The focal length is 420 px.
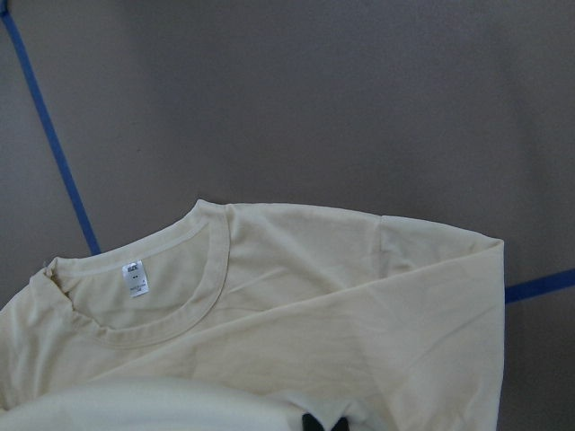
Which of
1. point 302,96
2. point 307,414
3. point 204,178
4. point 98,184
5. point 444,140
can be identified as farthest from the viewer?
point 98,184

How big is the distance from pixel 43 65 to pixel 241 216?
0.214 meters

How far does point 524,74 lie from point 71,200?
13.56 inches

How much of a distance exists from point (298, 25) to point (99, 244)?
233 mm

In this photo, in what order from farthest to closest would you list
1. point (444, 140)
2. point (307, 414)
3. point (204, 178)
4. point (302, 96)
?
point (204, 178)
point (302, 96)
point (444, 140)
point (307, 414)

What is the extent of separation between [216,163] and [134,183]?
0.073m

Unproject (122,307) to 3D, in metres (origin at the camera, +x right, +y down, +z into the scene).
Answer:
(-0.136, 0.077, 0.341)

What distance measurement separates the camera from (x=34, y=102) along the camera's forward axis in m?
0.349

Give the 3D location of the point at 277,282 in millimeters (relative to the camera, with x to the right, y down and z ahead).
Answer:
(-8, 49, 296)

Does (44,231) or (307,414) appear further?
(44,231)

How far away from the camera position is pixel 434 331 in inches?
10.70

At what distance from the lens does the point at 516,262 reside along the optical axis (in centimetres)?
25.5

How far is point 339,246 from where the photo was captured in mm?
278

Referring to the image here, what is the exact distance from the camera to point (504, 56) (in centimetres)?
24.5

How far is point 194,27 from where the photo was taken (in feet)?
0.984

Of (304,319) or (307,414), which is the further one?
(304,319)

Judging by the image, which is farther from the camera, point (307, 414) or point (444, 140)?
point (444, 140)

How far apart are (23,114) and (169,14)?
6.27 inches

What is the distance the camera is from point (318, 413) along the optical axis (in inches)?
9.15

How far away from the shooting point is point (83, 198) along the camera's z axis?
345mm

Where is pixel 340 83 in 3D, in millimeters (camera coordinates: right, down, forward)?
(34, -86, 273)

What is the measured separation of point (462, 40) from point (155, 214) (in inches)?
9.66

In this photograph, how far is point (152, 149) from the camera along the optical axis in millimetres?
320
